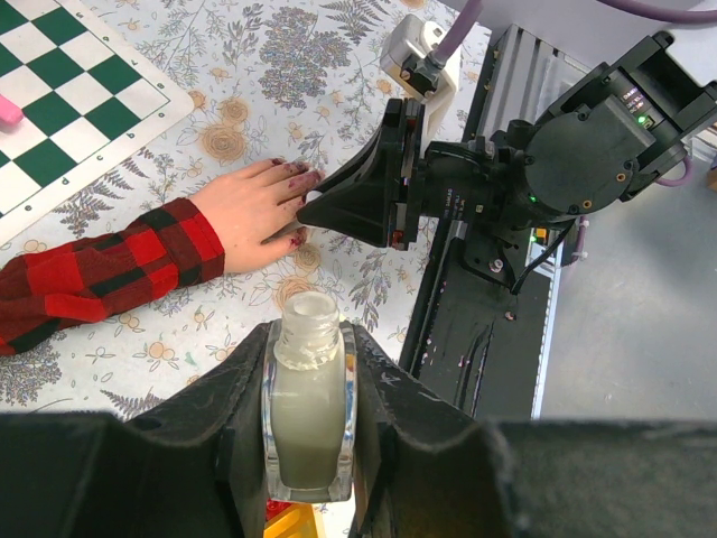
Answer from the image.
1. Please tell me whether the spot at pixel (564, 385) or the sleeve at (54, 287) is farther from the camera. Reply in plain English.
Of the spot at pixel (564, 385) and the sleeve at (54, 287), the more distant from the viewpoint is the spot at pixel (564, 385).
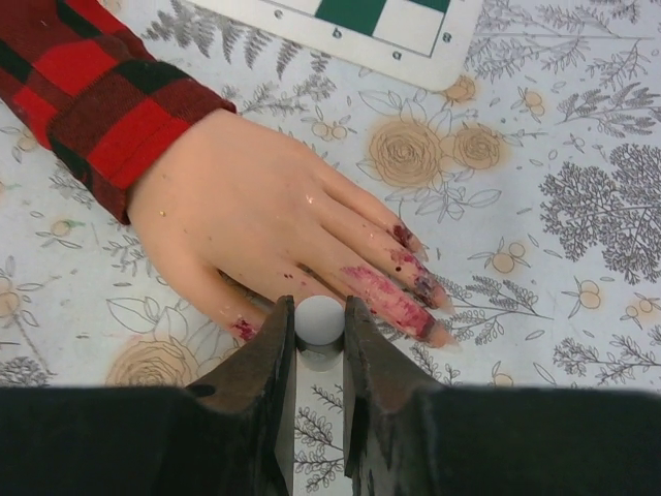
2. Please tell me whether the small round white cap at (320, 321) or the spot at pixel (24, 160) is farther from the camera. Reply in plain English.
Of the small round white cap at (320, 321) and the spot at pixel (24, 160), the more distant from the viewpoint is the spot at pixel (24, 160).
